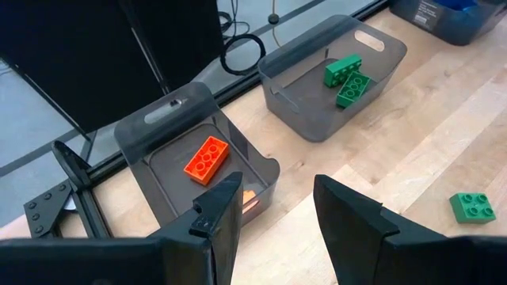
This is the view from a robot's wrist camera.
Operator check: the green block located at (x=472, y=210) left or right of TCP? The answer is right.
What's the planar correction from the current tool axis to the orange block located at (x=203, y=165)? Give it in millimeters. It's 84 mm to the left and 92 mm down in the gripper's frame.
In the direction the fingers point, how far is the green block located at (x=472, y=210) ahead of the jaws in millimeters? 164 mm more.
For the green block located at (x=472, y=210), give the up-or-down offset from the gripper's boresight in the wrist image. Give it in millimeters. Go 121 mm down.
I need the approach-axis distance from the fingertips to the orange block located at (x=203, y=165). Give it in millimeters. Looks like 228 mm.
